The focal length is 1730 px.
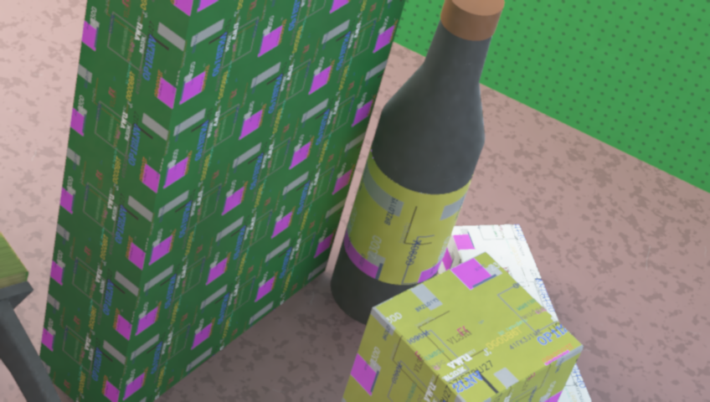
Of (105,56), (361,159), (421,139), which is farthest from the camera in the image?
(361,159)

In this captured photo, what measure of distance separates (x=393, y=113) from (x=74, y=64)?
11.34 inches

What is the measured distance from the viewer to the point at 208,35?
0.758m

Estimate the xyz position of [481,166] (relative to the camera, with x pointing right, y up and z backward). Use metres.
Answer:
(0.085, 0.023, -1.155)

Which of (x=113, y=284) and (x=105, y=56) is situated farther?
(x=113, y=284)

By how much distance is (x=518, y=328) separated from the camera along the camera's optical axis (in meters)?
0.782

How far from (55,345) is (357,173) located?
0.885 feet

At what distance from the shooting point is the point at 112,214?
839mm

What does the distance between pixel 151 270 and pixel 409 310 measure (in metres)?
0.149

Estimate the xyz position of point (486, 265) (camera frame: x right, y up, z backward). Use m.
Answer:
(0.062, -0.030, -0.807)

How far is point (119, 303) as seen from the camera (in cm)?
87.2

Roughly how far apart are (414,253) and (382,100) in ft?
0.712

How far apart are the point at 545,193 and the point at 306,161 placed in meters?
0.267

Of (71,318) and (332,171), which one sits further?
(332,171)

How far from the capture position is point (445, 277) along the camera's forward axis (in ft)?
2.610

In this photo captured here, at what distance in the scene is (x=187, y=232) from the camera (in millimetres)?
861

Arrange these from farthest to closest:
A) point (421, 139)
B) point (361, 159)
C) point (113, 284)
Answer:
point (361, 159) → point (421, 139) → point (113, 284)

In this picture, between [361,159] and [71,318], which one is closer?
[71,318]

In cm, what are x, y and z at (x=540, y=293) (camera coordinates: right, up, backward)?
(11.1, -5.5, -103.1)

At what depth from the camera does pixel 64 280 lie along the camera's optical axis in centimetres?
89.5

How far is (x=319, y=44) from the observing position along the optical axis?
85.6cm

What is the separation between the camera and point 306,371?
99.7cm

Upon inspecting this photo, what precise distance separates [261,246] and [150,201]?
5.72 inches
